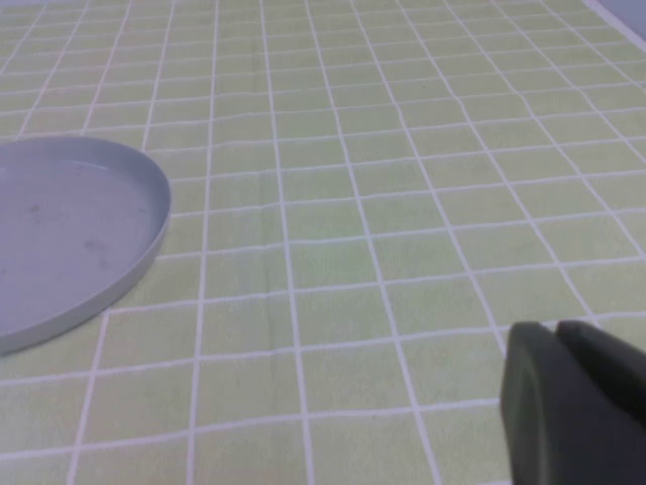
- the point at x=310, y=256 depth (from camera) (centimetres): 36.4
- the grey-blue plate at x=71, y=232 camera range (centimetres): 38.3
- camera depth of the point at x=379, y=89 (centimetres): 52.9
